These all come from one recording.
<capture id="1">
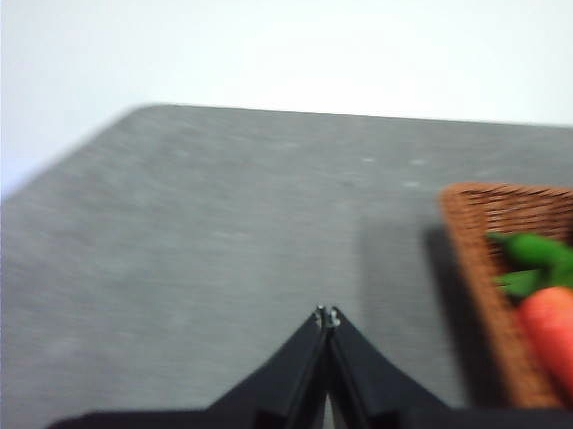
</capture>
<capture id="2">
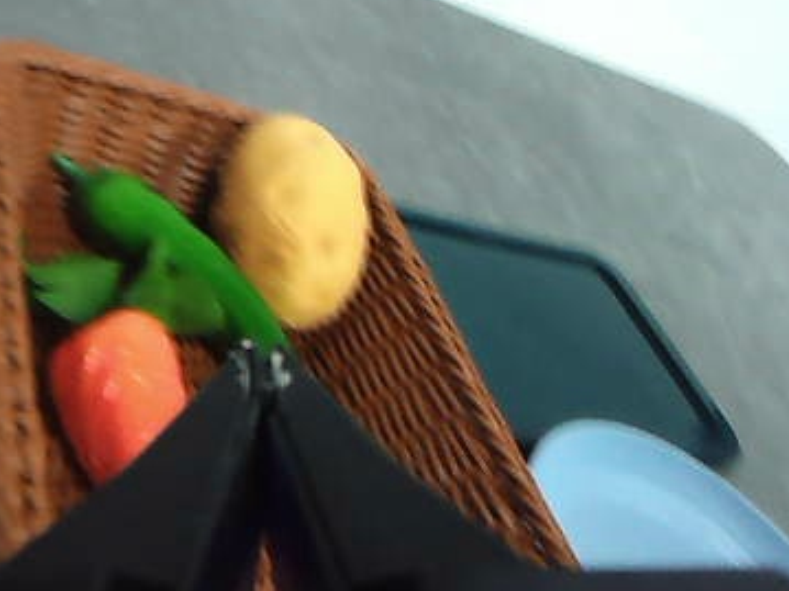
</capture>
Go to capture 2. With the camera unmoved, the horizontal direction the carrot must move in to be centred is right.
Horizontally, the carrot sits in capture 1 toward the right.
